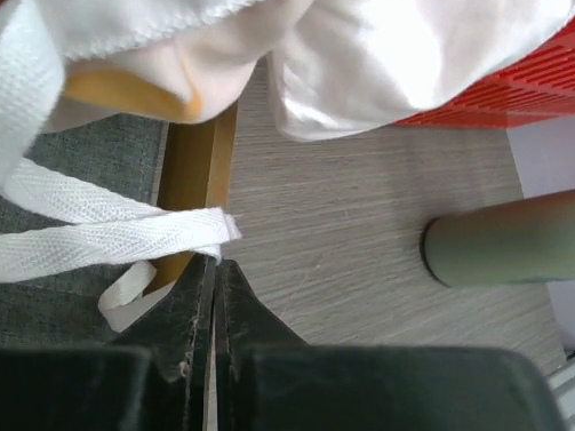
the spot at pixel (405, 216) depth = 0.416 m
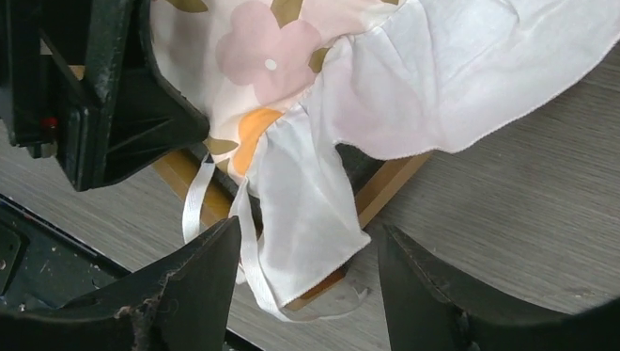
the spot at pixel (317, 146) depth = 0.220 m
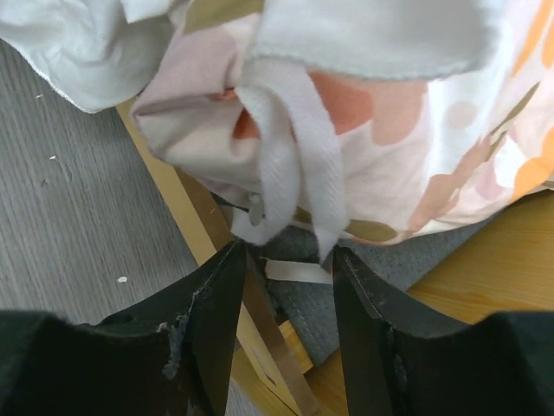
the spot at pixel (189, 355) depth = 0.071 m
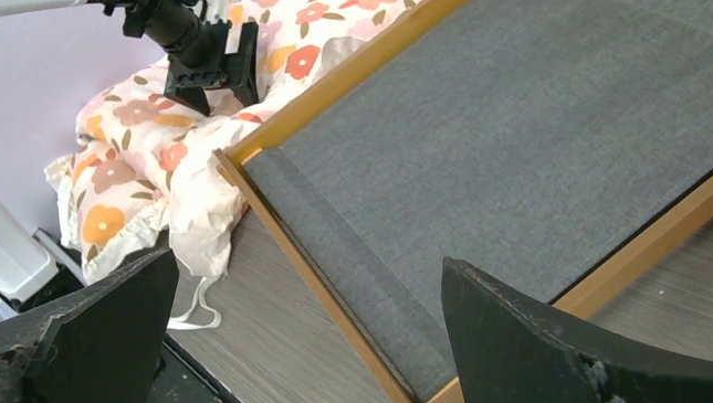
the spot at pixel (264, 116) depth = 0.611 m
